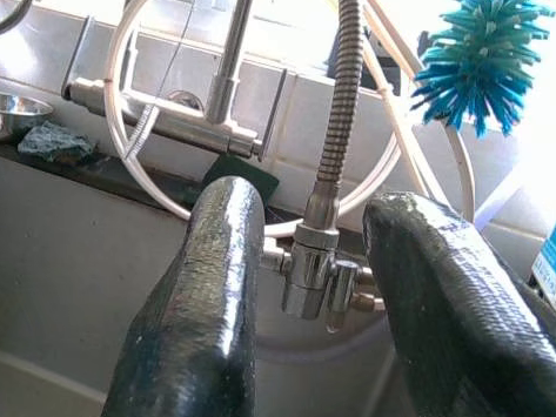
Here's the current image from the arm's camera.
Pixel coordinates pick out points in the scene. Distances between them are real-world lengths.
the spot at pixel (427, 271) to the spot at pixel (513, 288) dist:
0.011 meters
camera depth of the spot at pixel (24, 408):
0.434 meters
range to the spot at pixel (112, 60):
0.372 meters
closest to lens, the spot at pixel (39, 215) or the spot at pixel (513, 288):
The spot at pixel (513, 288)
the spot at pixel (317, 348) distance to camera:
0.400 meters
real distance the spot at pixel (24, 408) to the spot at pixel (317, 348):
0.283 meters
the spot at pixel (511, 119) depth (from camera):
0.248 meters
